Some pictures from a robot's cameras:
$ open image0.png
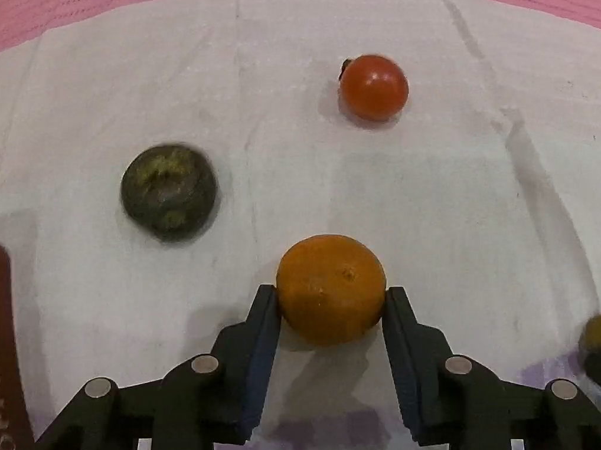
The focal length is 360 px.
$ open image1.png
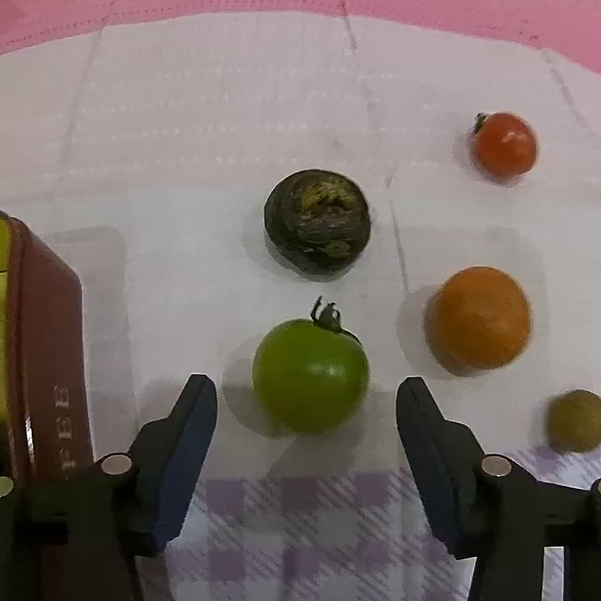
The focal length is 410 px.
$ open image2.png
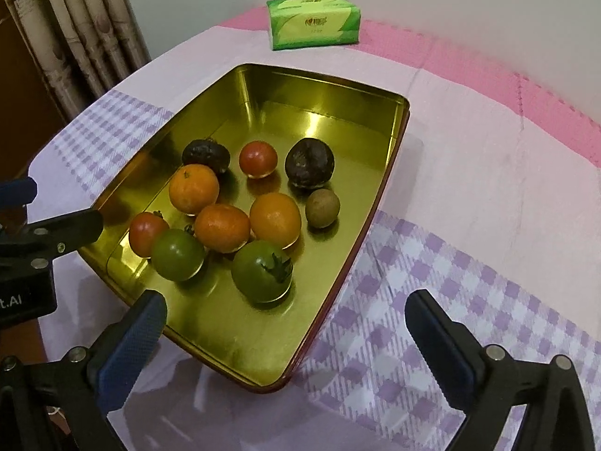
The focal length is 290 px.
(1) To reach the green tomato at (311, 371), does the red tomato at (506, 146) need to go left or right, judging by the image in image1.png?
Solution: Left
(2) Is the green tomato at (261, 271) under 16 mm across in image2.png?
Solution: No
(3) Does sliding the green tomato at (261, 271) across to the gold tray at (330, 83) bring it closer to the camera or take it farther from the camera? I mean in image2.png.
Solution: Farther
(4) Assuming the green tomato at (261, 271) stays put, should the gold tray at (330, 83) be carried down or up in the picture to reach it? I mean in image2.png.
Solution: Down
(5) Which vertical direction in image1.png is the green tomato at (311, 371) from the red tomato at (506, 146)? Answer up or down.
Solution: Down
